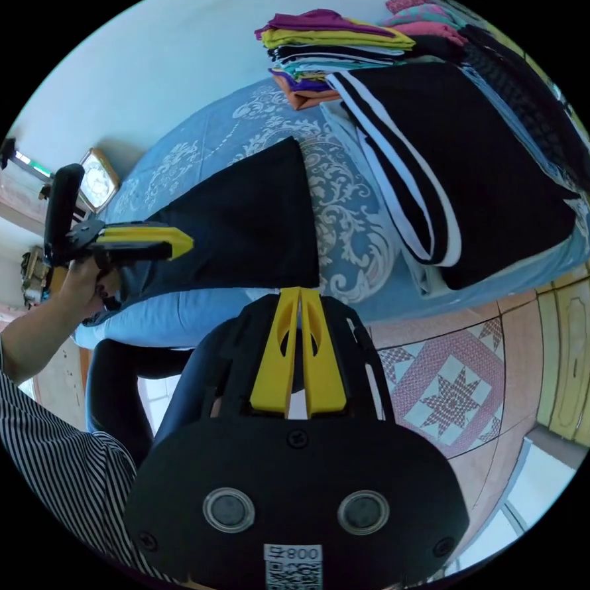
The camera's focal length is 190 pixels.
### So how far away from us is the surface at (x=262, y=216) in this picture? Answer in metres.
0.342 metres.

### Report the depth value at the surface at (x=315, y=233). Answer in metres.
0.307 metres.

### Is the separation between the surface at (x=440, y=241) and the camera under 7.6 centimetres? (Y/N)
N.

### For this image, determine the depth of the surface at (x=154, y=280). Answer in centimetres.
41.7 centimetres.

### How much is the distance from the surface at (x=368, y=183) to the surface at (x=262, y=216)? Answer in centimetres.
21.4 centimetres.

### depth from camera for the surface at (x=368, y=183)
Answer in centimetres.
29.9 centimetres.

